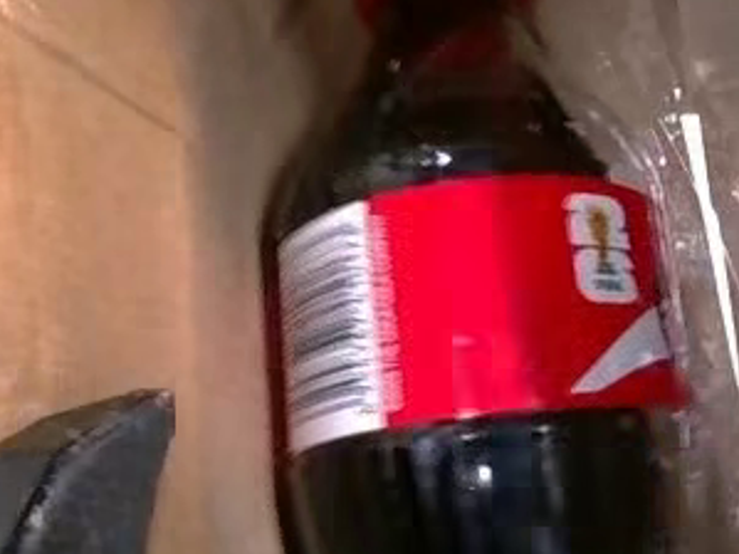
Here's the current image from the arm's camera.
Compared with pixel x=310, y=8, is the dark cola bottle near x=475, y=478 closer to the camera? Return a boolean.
true
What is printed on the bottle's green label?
The label is red, with a barcode and a trophy logo.
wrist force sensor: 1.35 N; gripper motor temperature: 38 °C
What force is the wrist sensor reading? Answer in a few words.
1.35 N
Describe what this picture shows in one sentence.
A bottle of dark liquid with a red label and a barcode sits beside clear plastic, with a light brown surface on the left and a dark gripper tip at the lower left.
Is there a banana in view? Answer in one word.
No
